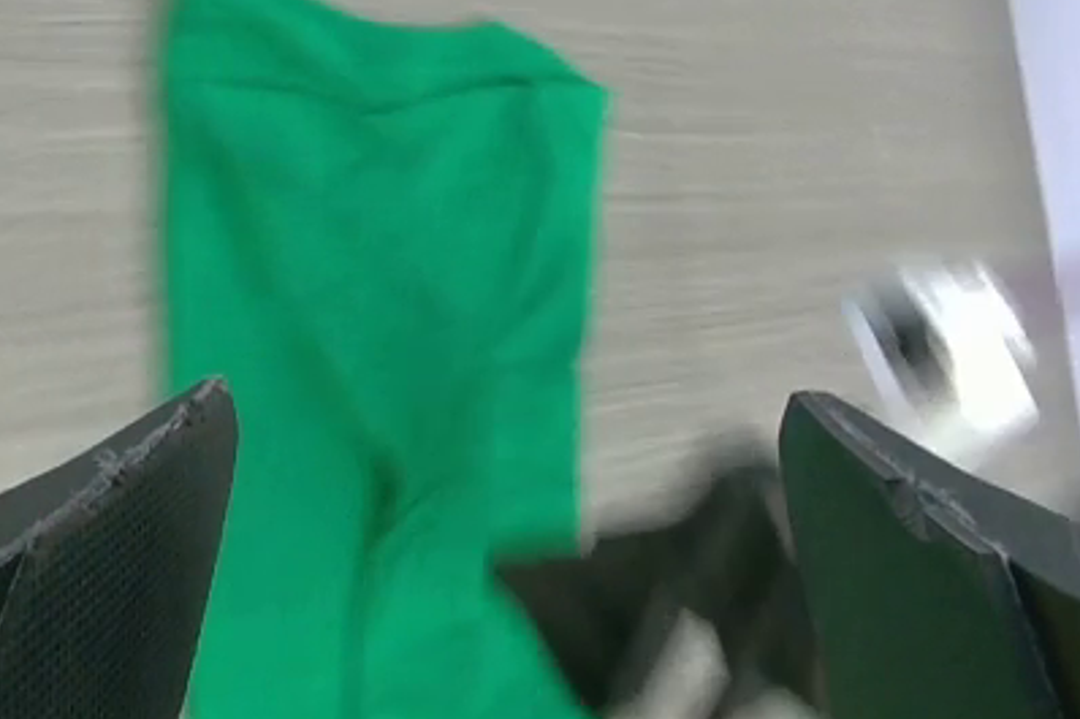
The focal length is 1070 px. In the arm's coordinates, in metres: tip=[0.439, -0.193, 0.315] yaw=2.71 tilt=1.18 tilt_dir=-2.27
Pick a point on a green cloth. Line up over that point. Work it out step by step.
Green cloth: at (383, 188)
Where the gripper would land: (89, 479)
Error right in the image ~ 0.112 m
Error up in the image ~ 0.130 m
Image right, in the arm's axes = (cos(yaw), sin(yaw)) = (cos(2.71), sin(2.71)) = (-0.908, 0.418)
Image up, in the arm's axes = (-sin(yaw), cos(yaw)) = (-0.418, -0.908)
Move = error right * image right + error up * image up = 0.112 * (-0.908, 0.418) + 0.130 * (-0.418, -0.908) = (-0.156, -0.071) m
Target = tip + move = (0.439, -0.193) + (-0.156, -0.071) = (0.283, -0.264) m
Distance to move = sqrt((-0.156)**2 + (-0.071)**2) = 0.171 m
Lined up to begin with (within 0.02 m)? 0.171 >= 0.02, so no
